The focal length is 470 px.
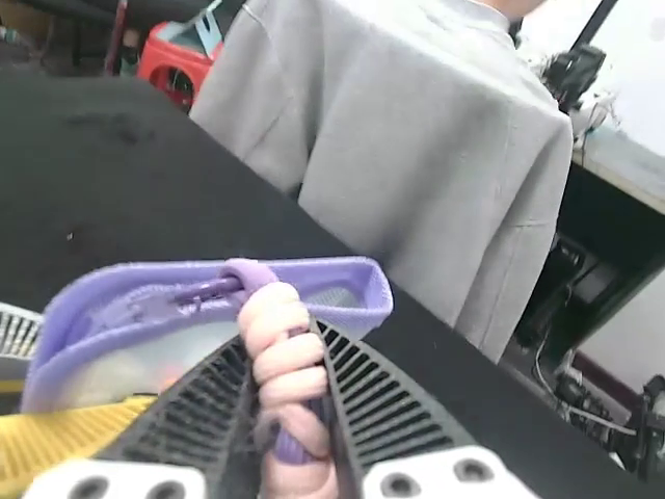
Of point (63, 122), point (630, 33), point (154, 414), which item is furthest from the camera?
point (630, 33)

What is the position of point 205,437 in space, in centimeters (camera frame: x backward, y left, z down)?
(-8.6, 2.2, 3.5)

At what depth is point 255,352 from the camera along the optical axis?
4.48 inches

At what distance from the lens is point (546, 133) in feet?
1.61

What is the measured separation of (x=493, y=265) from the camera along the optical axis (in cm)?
54.8

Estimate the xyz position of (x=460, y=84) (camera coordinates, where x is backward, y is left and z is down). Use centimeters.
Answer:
(-51.0, -14.4, -17.1)

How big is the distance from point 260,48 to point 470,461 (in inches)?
24.42

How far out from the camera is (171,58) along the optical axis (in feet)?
4.65

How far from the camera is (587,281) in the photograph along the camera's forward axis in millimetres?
1706

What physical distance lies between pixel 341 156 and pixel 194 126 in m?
0.20

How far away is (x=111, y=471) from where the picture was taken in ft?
0.24

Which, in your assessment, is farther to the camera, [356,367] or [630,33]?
[630,33]

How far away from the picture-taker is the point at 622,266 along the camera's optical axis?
5.276ft

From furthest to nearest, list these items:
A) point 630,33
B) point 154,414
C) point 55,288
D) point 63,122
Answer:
point 630,33 → point 63,122 → point 55,288 → point 154,414

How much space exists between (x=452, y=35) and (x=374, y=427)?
56.8 cm

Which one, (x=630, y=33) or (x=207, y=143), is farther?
(x=630, y=33)

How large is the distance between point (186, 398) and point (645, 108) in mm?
1989

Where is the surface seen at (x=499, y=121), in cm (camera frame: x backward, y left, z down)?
(-50.0, -18.2, -13.0)

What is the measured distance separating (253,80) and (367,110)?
0.568 ft

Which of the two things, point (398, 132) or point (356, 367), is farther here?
point (398, 132)

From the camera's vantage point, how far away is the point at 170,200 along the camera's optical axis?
493 millimetres

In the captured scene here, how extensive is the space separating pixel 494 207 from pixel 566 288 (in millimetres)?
1430

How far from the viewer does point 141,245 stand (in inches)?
17.04
